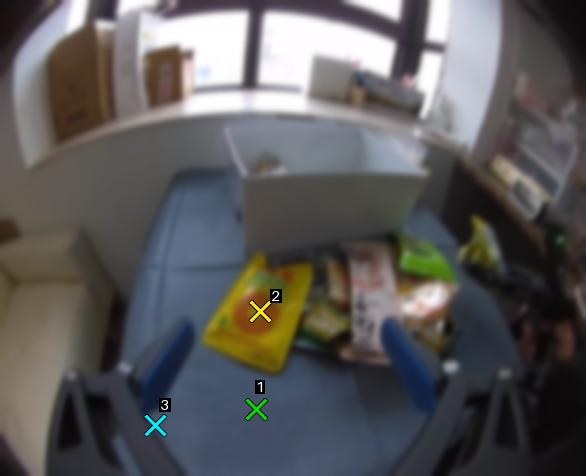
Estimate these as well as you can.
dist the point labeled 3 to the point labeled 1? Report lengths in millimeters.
roughly 106mm
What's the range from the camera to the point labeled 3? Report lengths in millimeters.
The depth is 139mm.
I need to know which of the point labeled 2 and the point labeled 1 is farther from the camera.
Looks like the point labeled 2.
